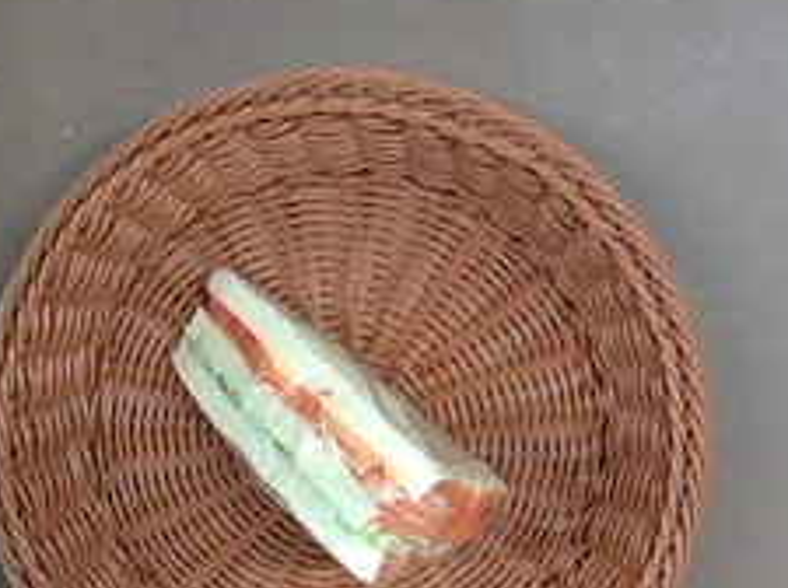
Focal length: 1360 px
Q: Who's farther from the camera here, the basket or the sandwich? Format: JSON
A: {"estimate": "basket"}
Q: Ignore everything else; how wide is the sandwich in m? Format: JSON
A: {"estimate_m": 0.057}
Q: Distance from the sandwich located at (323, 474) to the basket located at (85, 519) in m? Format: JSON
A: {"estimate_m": 0.146}
